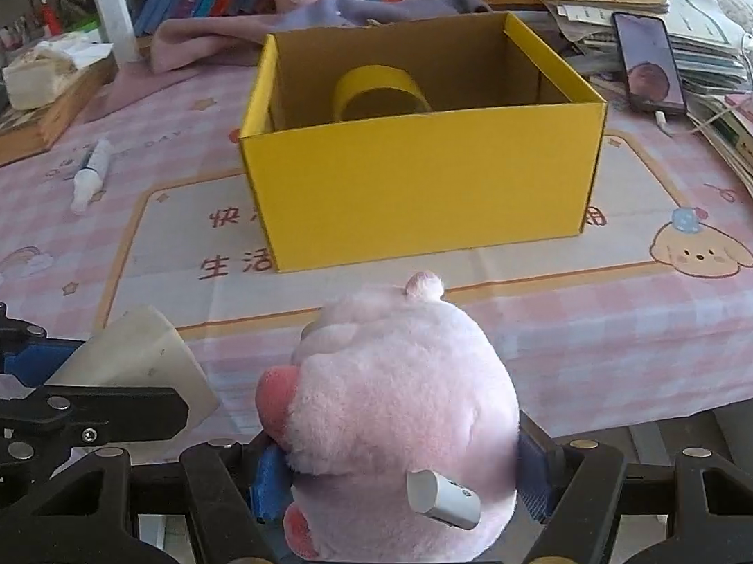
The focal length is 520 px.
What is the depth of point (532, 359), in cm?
35.6
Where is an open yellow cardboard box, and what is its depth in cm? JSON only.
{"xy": [424, 176], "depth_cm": 34.1}
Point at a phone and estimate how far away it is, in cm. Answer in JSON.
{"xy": [650, 62], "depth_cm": 53.5}
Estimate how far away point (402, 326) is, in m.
0.126
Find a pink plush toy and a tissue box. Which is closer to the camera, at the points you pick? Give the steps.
Pink plush toy: at (397, 411), depth ≈ 10.7 cm
Tissue box: at (44, 79), depth ≈ 54.8 cm
Comparison: 10.7 < 54.8
Closer to the camera: pink plush toy
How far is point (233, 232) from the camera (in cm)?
42.3
